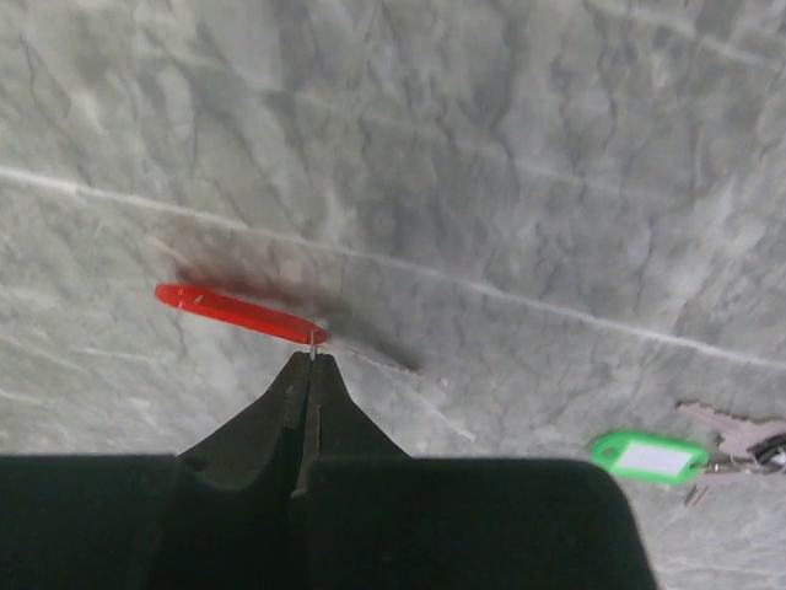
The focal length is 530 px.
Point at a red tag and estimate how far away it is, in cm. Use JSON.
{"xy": [187, 298], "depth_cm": 15.2}
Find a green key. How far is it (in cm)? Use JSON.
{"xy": [639, 455], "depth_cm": 21.0}
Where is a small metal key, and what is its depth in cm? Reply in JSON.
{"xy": [744, 433], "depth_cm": 19.7}
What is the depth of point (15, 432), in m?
0.25
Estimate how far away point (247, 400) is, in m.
0.21
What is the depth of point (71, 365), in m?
0.20
